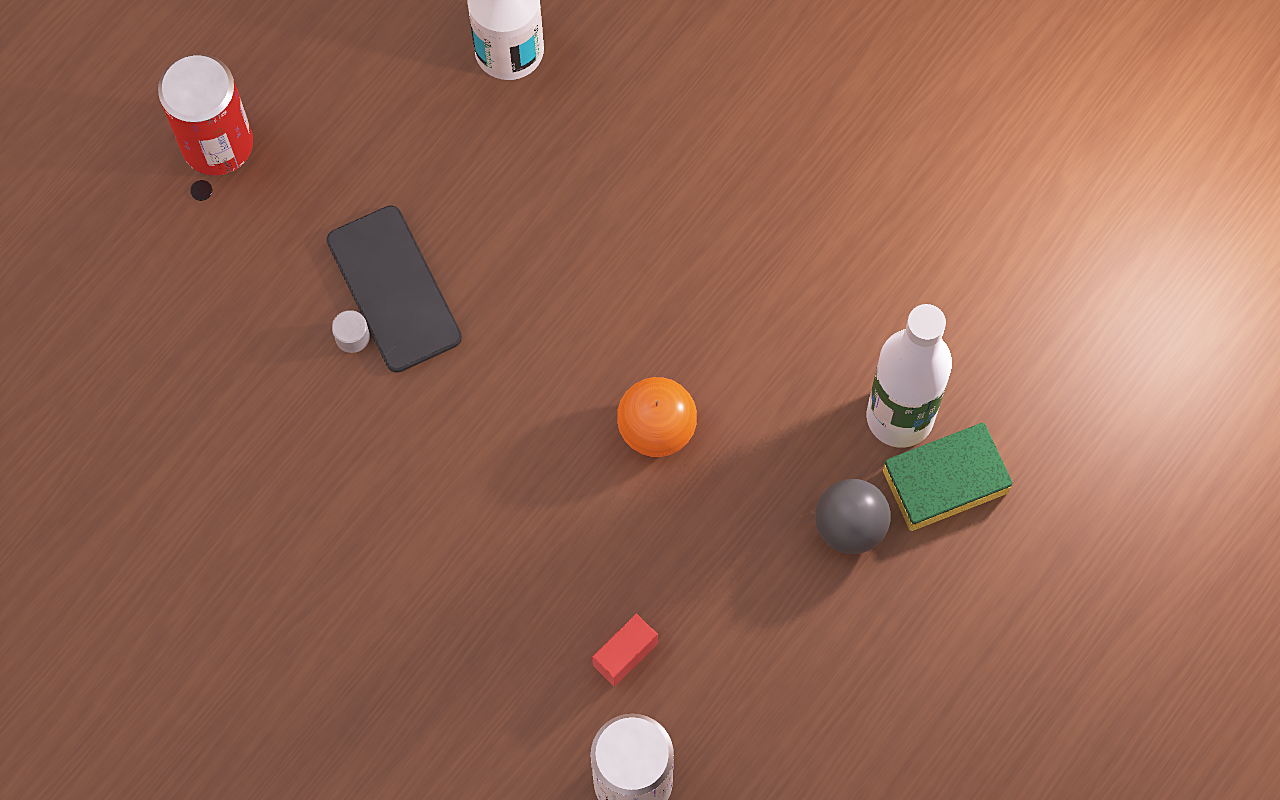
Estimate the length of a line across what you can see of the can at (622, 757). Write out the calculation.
Physical size: about 6.5 cm
Opposite edges: (591, 757), (673, 757)
Size in the image = 673 - 591 = 82 px
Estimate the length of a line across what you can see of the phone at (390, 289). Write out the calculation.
Physical size: about 7.0 cm
Opposite edges: (358, 306), (429, 271)
Size in the image = sqrt((429 - 358)^2 + (306 - 271)^2) = 79 px
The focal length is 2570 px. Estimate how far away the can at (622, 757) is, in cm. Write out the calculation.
Distance from the camera = focal length * physical size / size in the image = 2570 * 6.5 / 82 = 203.7 cm
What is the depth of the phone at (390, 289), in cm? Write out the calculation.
Distance from the camera = focal length * physical size / size in the image = 2570 * 7.0 / 79 = 227.7 cm
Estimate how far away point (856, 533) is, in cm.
216.7
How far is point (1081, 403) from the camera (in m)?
2.263
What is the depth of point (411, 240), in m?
2.308
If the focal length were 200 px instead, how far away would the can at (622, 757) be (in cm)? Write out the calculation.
Distance from the camera = focal length * physical size / size in the image = 200 * 6.5 / 82 = 15.9 cm
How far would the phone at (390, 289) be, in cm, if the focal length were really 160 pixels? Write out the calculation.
Distance from the camera = focal length * physical size / size in the image = 160 * 7.0 / 79 = 14.2 cm
